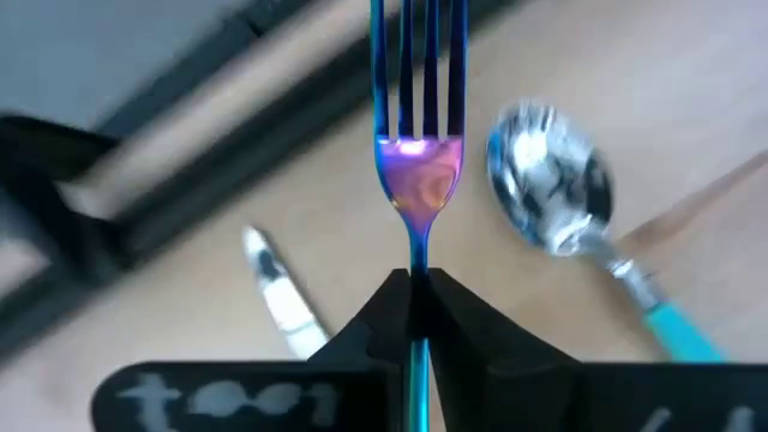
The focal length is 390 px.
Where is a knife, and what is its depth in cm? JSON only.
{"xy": [279, 294], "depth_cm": 15.9}
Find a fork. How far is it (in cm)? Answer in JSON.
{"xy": [418, 143], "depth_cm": 9.6}
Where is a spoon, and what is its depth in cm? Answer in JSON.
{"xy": [551, 191], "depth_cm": 13.1}
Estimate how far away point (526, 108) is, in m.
0.136
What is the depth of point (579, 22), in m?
0.146
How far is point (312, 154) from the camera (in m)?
0.159
